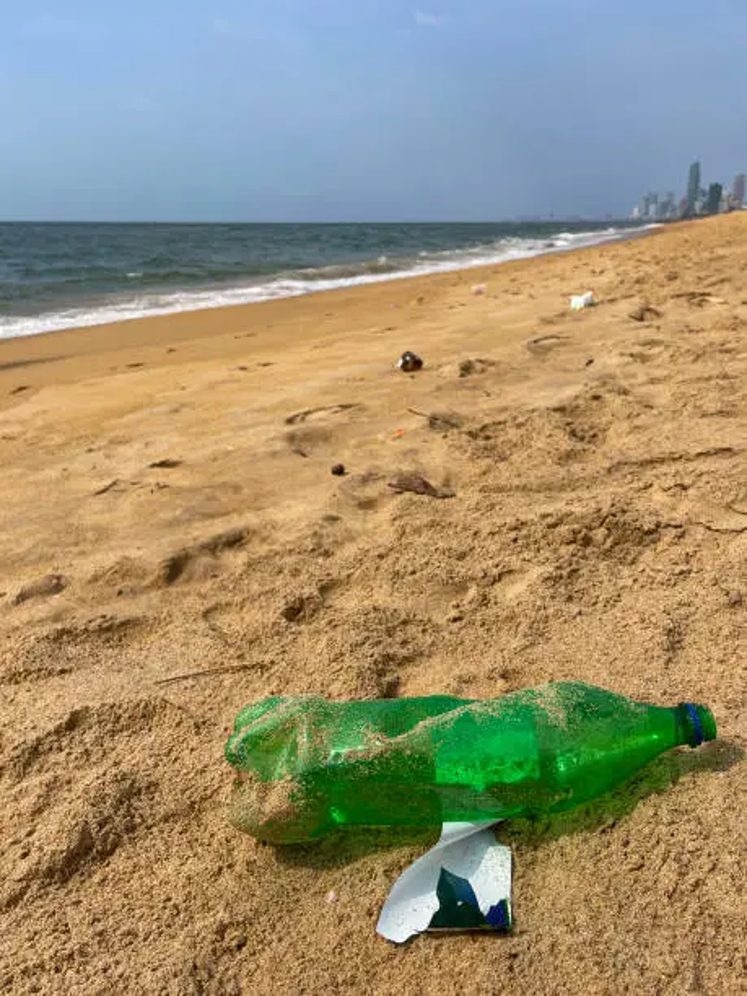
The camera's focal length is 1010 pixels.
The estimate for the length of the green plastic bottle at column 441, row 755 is 31 cm.
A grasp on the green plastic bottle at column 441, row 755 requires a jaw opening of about 8 cm.
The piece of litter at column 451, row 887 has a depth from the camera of 60 cm.
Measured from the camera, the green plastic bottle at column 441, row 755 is 65 cm away.
